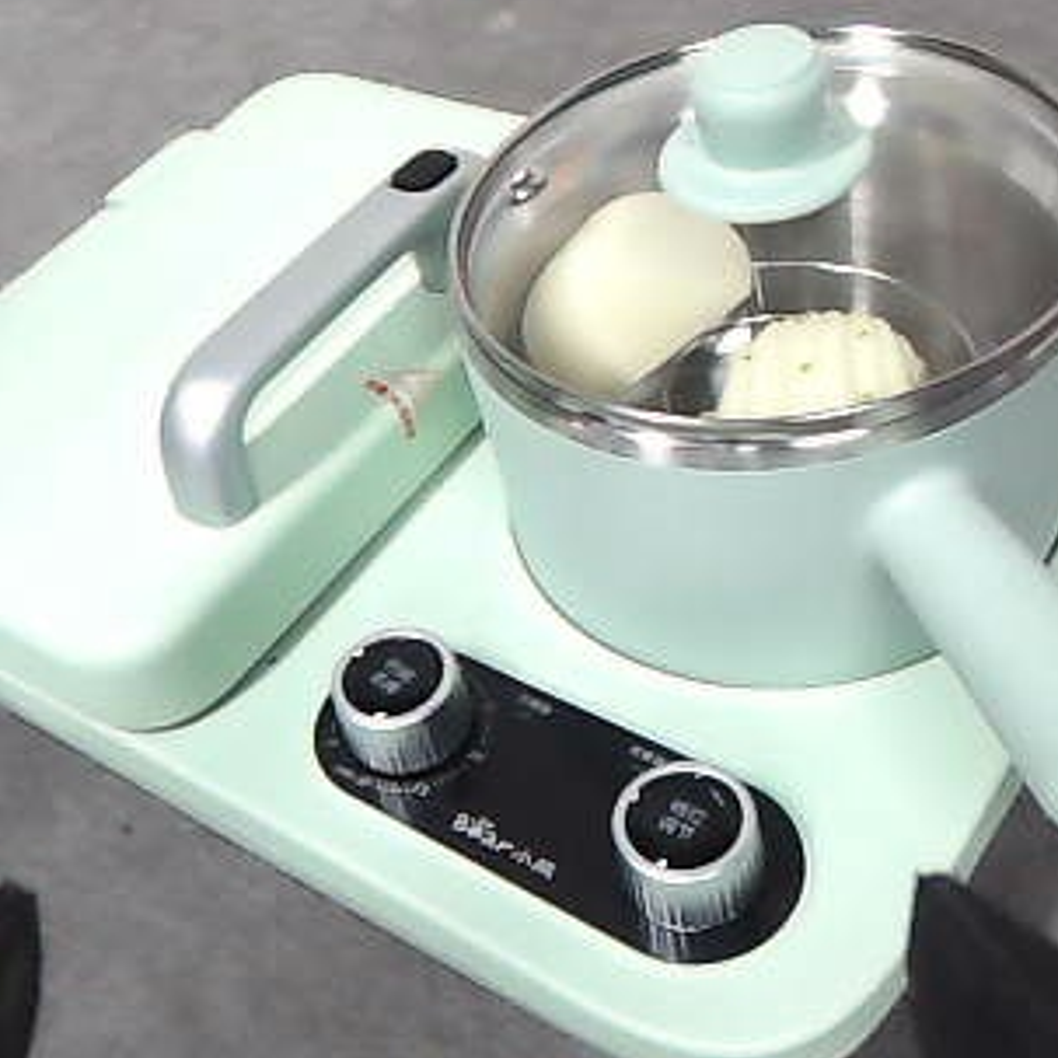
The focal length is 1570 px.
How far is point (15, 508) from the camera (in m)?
0.449
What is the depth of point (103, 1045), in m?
0.426
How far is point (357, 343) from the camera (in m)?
0.443
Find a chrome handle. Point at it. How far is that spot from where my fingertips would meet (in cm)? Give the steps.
Where the fingertips would meet: at (483, 932), depth: about 12.3 cm
Chrome handle: at (399, 218), depth: about 44.4 cm
Forward = object depth - fingertip depth = 44.4 - 12.3 = 32.1 cm
Right of the fingertips: about -2.1 cm
Down from the fingertips: about -12.5 cm
Distance = sqrt(forward^2 + right^2 + down^2) = sqrt(32.1^2 + (-2.1)^2 + (-12.5)^2) = 34.5 cm
